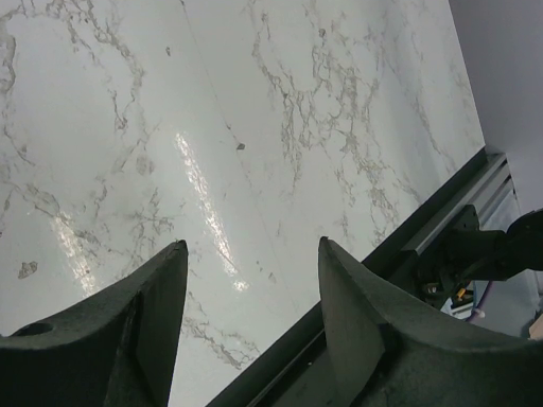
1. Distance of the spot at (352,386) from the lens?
The camera is 9.7 centimetres from the spot at (352,386).
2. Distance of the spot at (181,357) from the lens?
The camera is 27.8 centimetres from the spot at (181,357).
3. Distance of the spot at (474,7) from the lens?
The camera is 68.0 centimetres from the spot at (474,7).
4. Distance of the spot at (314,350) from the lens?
The camera is 37.0 centimetres from the spot at (314,350).
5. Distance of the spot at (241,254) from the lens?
The camera is 32.1 centimetres from the spot at (241,254).
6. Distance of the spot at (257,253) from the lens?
The camera is 33.1 centimetres from the spot at (257,253).
